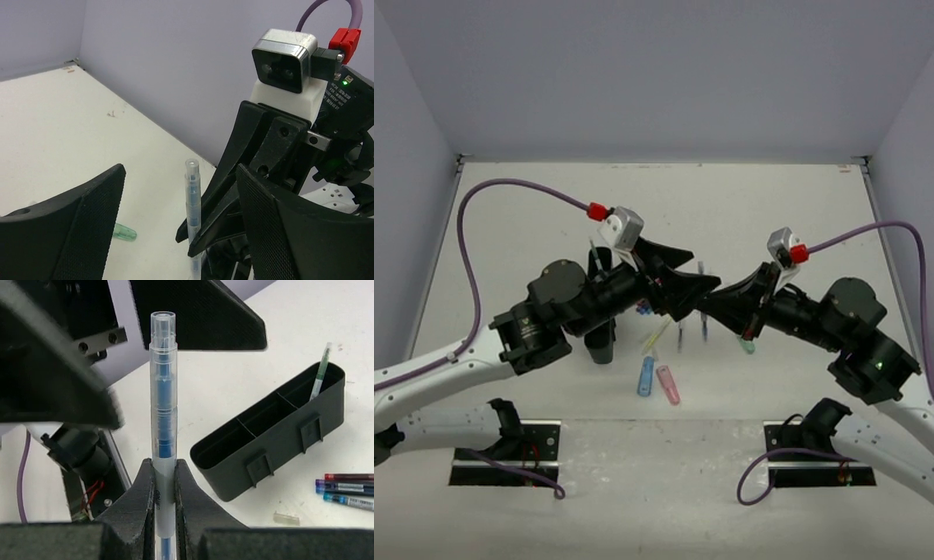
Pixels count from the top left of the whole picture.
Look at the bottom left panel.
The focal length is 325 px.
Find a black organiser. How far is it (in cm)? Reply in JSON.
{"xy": [286, 447], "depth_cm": 46.6}
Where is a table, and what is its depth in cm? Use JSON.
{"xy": [362, 316], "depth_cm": 62.4}
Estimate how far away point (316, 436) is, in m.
0.484
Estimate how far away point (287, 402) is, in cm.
44.7
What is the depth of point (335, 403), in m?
0.455
